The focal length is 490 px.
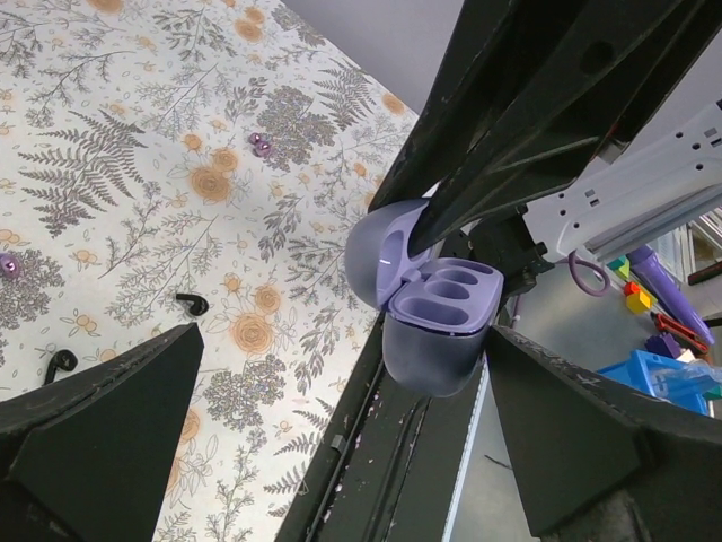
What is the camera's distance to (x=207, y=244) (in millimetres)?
482

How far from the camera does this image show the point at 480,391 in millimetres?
578

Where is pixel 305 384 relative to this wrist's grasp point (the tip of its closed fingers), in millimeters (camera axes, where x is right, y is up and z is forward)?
(-48, -90, 319)

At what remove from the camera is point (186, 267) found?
1.510 feet

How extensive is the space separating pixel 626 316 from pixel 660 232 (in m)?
0.154

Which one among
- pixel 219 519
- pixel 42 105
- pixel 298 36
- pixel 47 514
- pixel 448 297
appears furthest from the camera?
pixel 298 36

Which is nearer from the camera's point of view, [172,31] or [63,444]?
[63,444]

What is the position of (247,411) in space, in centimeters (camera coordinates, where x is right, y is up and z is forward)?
(-10.1, -12.5, 42.7)

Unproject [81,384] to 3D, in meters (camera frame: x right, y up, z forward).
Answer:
(-0.055, -0.022, 0.094)

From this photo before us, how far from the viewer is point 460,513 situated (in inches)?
19.25

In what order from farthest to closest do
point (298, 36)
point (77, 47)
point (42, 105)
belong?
point (298, 36) → point (77, 47) → point (42, 105)

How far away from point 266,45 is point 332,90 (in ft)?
0.355

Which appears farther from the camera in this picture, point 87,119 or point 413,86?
point 413,86

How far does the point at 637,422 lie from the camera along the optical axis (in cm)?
7.8

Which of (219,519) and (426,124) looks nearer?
(426,124)

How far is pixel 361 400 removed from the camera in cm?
49.5

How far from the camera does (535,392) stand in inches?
4.39

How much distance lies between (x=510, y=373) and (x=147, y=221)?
16.49 inches

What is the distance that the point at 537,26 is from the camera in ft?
0.500

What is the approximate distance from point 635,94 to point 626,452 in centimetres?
12.7

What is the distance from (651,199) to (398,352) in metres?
0.423

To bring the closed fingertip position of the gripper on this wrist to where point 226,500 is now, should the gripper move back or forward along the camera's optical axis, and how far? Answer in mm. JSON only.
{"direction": "forward", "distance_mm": 236}

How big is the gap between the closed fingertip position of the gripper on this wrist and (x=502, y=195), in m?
0.080

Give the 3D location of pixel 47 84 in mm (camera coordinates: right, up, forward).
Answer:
(-312, 186, 471)

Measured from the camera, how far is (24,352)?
14.11 inches

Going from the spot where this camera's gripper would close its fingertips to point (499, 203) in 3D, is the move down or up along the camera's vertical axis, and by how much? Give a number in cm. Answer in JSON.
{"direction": "up", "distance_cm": 4.5}

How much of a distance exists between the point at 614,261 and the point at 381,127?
48.4 cm
